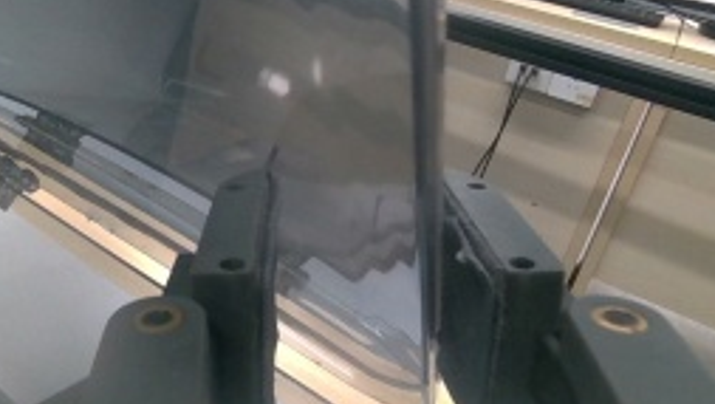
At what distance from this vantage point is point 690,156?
3.916 feet

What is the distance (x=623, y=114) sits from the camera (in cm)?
121.2

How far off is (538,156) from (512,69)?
0.190m

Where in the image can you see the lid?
[122, 1]

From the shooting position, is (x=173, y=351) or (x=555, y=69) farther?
(x=555, y=69)

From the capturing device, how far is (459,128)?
1348 millimetres

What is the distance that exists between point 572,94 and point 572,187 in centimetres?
19.5

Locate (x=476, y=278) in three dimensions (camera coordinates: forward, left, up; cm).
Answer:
(8.6, -1.6, -1.0)

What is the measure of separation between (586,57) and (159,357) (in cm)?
89.7

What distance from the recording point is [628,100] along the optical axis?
119.8cm

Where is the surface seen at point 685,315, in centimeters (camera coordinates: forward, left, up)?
(129.4, -64.6, -22.4)

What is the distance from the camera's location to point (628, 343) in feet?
0.233

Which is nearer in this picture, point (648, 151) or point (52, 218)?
point (52, 218)

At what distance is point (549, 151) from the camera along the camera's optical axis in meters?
1.285

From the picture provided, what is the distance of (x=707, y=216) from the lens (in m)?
1.212

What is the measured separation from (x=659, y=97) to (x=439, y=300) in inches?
33.57

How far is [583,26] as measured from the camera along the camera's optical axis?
115.3cm

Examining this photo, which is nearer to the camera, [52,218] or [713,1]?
[52,218]
